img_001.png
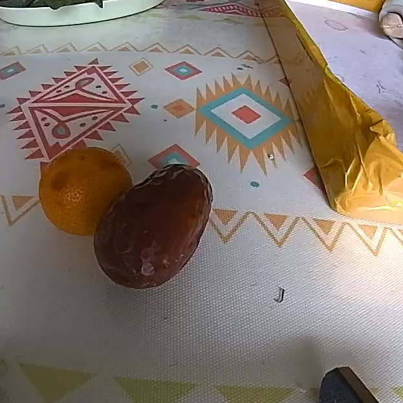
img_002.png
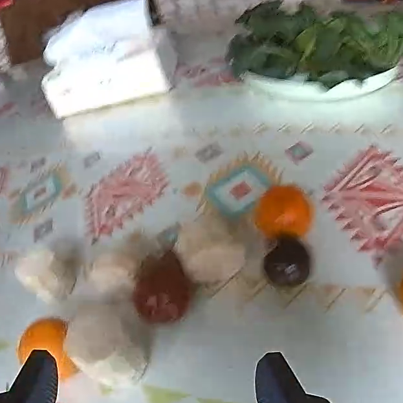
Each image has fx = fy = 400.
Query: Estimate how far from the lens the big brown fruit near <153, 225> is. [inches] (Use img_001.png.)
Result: 4.5 in.
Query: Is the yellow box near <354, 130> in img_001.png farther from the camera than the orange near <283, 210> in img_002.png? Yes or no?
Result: No.
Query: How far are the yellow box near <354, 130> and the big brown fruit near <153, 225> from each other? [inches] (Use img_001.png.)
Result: 3.4 in.
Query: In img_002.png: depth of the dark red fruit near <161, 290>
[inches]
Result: 7.6 in.
